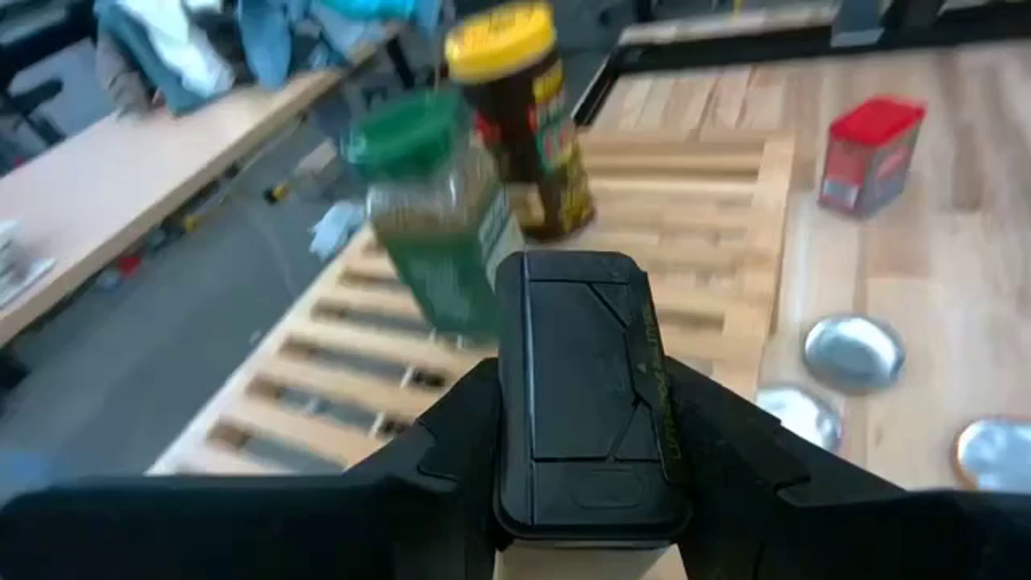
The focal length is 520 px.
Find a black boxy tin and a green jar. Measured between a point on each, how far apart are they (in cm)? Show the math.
Black boxy tin: at (588, 492), depth: about 7.9 cm
Green jar: at (445, 226), depth: about 19.1 cm
Gap in the image plane: about 6.7 cm
Depth gap = 19.1 - 7.9 = 11.2 cm
Straight-line distance = sqrt(gap in the image plane^2 + depth gap^2) = sqrt(6.7^2 + 11.2^2) = 13.1 cm
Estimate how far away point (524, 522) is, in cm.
7.6
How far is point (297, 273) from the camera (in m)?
1.904
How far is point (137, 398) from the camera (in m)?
1.658
